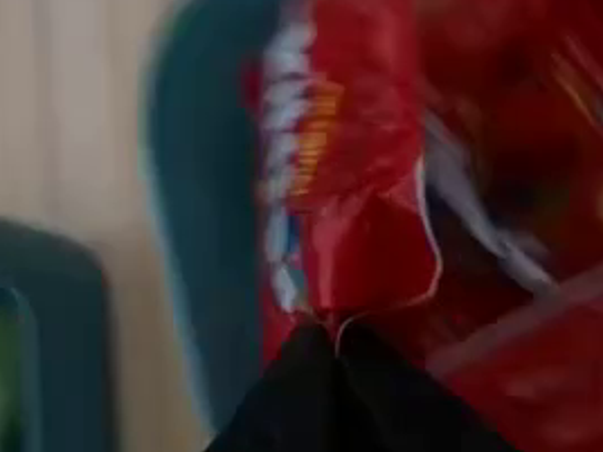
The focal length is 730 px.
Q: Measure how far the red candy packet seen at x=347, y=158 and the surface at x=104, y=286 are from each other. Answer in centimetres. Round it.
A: About 14 centimetres, straight-line.
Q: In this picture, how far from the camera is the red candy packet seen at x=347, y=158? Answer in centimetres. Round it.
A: It's about 10 centimetres away.
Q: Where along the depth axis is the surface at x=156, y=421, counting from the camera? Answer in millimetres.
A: Roughly 207 millimetres.
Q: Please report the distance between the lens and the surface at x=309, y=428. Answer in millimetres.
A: Maybe 72 millimetres.
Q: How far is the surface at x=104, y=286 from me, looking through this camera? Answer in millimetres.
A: Depth: 221 millimetres.
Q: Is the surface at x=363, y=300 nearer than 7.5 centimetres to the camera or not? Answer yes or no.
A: no
